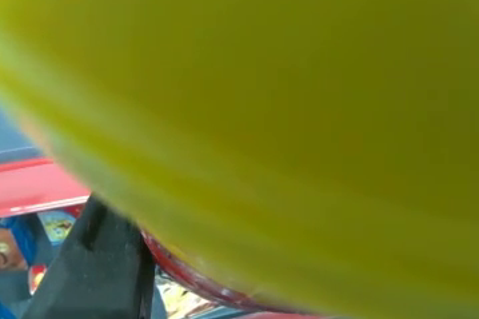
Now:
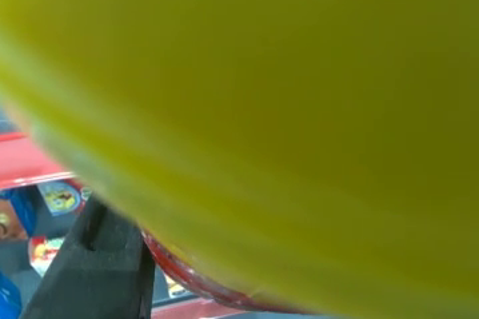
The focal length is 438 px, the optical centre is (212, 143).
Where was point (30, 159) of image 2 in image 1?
[33, 187]
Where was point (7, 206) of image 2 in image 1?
[8, 235]
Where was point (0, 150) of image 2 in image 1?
[10, 178]
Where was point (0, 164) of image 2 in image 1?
[9, 192]
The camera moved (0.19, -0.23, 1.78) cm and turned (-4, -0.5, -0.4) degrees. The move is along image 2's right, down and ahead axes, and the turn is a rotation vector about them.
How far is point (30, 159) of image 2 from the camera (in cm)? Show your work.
Same point in image 1: (33, 187)
Lens distortion: small
With the camera's turn undone = (33, 187) rotated by (4, 0.5, 0.4) degrees = (38, 155)
Parallax in x = 38 - 30 = 8 px, too small to triangulate
Estimated depth ≈ 31.0 cm
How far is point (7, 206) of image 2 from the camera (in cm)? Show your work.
Same point in image 1: (8, 235)
Lens distortion: small
With the camera's turn undone = (8, 235) rotated by (4, 0.5, 0.4) degrees = (15, 202)
Parallax in x = 15 - 7 = 8 px, too small to triangulate
Estimated depth ≈ 61.7 cm
